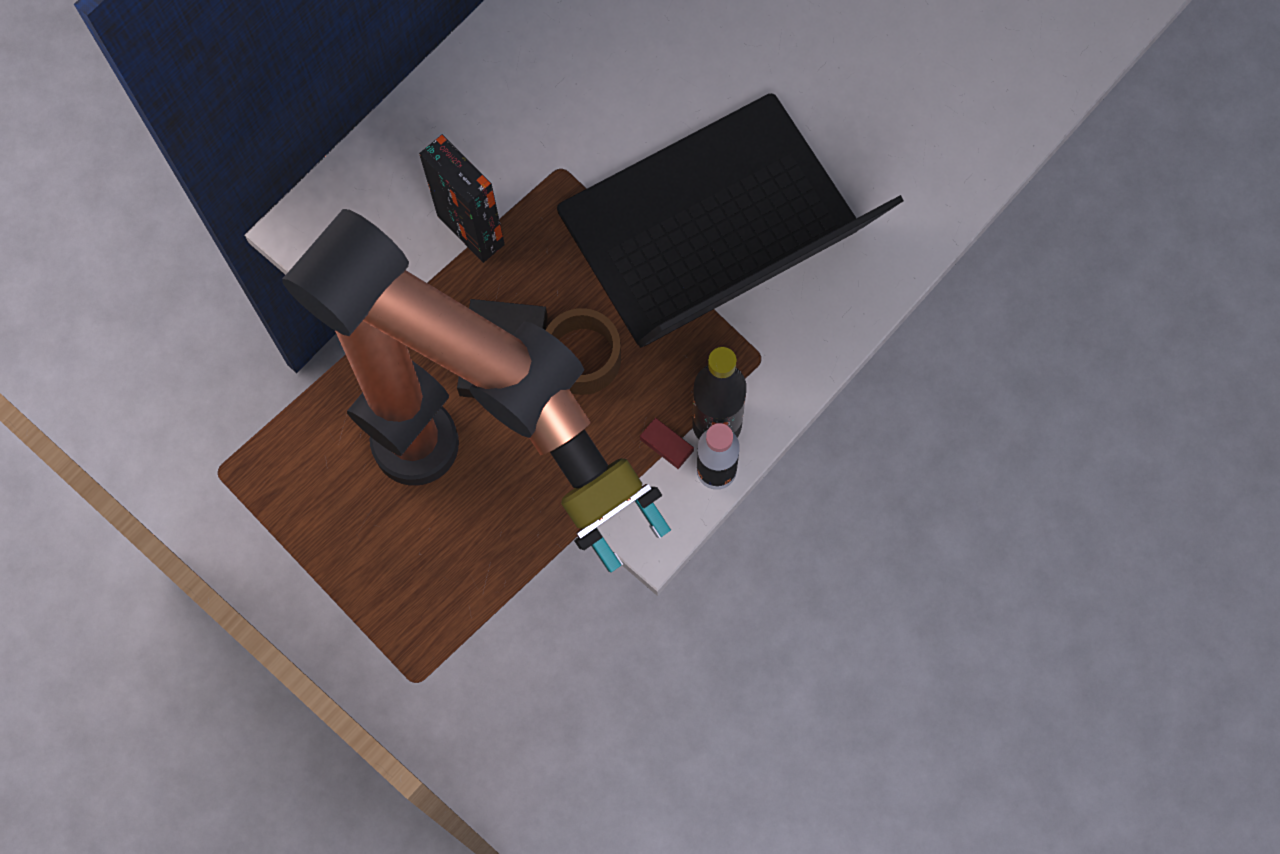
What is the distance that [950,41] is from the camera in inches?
94.21

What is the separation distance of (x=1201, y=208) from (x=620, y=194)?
1171mm

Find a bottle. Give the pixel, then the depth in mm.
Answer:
(719, 394), 2077 mm

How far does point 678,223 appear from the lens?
2.310m

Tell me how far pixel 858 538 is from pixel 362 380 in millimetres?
1154

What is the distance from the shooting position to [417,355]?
2276 millimetres

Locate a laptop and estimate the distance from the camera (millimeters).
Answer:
(709, 219), 2311 millimeters

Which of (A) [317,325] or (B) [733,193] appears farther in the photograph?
(A) [317,325]

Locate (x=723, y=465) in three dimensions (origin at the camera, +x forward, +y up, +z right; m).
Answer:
(2.127, -0.044, 0.095)

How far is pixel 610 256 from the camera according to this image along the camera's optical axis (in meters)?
2.297

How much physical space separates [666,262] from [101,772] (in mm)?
1203

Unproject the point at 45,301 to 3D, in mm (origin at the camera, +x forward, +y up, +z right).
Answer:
(3006, 202, -957)

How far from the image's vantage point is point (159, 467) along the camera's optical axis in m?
2.921

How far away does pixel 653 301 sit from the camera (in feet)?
7.478

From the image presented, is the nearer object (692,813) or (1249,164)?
(692,813)

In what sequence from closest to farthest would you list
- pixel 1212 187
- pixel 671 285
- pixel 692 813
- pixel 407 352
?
pixel 407 352, pixel 671 285, pixel 692 813, pixel 1212 187

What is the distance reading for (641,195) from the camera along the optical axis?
91.40 inches

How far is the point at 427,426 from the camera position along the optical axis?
6.995 ft

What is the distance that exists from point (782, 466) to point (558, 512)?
0.763 metres
